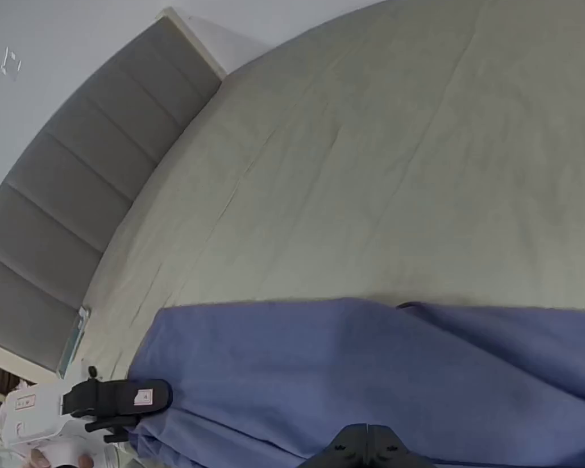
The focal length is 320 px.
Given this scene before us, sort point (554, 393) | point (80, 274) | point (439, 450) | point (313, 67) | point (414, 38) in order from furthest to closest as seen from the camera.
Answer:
point (80, 274), point (313, 67), point (414, 38), point (439, 450), point (554, 393)

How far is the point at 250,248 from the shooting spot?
373mm

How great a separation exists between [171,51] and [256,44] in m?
0.31

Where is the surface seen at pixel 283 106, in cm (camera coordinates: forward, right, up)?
(59.2, -2.5, 24.2)

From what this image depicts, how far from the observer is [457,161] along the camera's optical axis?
0.886 feet

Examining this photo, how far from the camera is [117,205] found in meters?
0.85

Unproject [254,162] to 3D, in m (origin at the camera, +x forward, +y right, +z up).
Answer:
(0.501, -0.060, 0.110)

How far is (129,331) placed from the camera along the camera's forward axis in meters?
0.46

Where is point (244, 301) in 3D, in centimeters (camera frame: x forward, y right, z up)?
(32.5, -5.0, -6.6)

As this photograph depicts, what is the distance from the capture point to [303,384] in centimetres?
21.7

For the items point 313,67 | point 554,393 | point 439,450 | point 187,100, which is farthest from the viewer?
point 187,100

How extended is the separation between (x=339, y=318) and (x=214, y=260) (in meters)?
0.22

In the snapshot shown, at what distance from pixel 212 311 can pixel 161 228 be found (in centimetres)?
31.3

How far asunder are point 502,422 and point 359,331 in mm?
115

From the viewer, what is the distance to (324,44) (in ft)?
2.45

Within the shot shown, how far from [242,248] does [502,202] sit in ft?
0.91

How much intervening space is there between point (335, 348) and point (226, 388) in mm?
111

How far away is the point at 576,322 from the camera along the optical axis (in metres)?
0.14

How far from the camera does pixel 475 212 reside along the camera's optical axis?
228mm

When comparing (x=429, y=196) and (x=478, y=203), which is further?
(x=429, y=196)

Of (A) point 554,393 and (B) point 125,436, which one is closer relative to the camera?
(A) point 554,393

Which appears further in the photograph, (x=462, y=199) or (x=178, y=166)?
(x=178, y=166)

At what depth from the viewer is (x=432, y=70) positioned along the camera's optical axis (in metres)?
0.40
